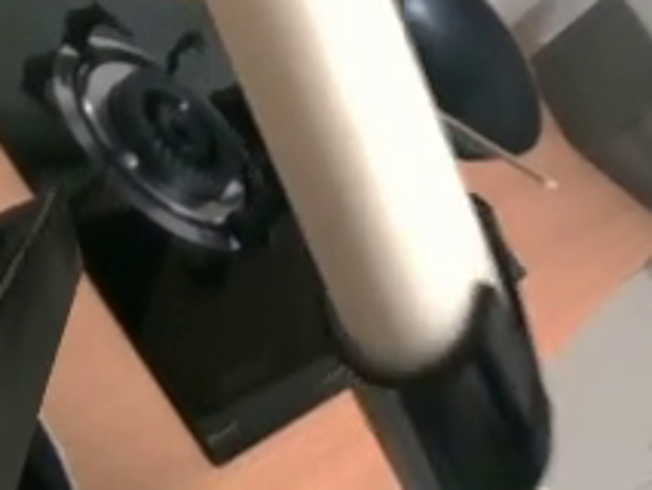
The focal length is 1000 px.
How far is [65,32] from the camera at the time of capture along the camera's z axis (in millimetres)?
677

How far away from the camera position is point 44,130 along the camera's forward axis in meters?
0.61

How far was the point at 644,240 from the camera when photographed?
1573 millimetres

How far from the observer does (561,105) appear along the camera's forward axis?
5.210 ft

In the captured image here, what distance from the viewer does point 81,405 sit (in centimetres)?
52.2
